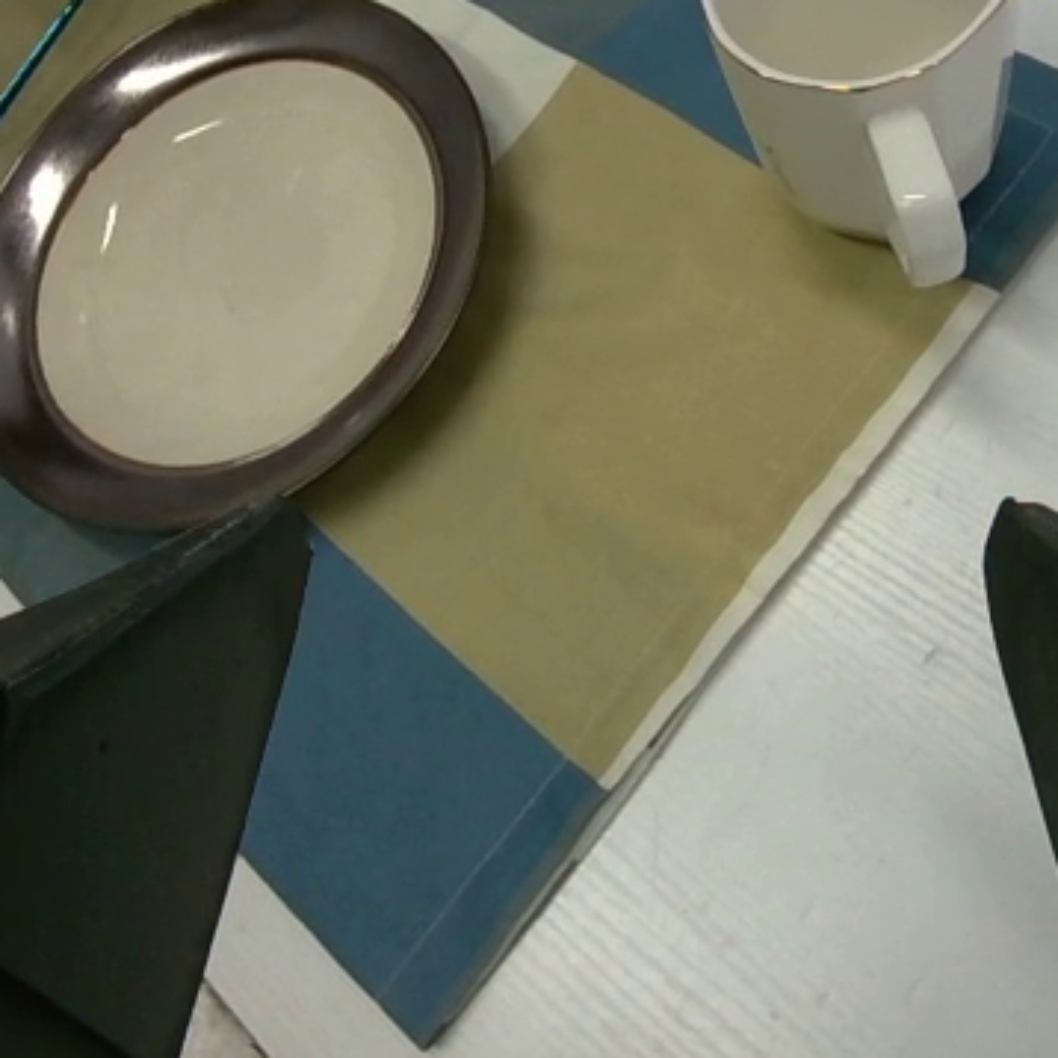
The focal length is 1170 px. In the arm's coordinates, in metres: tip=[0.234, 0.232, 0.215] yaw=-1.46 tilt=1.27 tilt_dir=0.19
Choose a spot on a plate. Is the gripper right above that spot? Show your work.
Plate: at (223, 261)
Where the gripper would land: (837, 707)
Error right in the picture ≈ -0.222 m
Error up in the picture ≈ 0.171 m
Picture right, in the arm's axes = (cos(yaw), sin(yaw)) = (cos(-1.46), sin(-1.46)) = (0.111, -0.994)
Picture up, in the arm's axes = (-sin(yaw), cos(yaw)) = (0.994, 0.111)
Move = error right × picture right + error up × picture up = -0.222 × (0.111, -0.994) + 0.171 × (0.994, 0.111) = (0.145, 0.240) m
Target = tip + move = (0.234, 0.232) + (0.145, 0.240) = (0.379, 0.472) m
Length of the move = √(0.145² + 0.240²) = 0.280 m
Lined up (within 0.02 m)? 0.280 ≥ 0.02, so no
